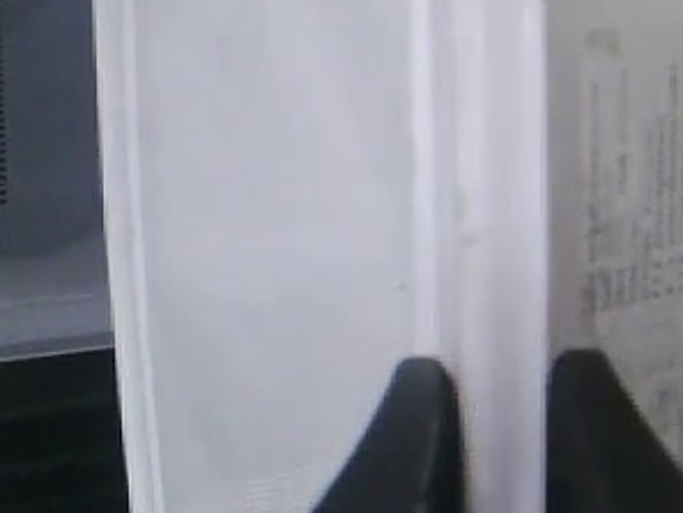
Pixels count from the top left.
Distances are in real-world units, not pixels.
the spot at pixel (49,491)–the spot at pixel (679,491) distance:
27.5 cm.
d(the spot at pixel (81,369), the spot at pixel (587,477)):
26.3 cm.
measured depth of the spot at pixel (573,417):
10.1 cm.
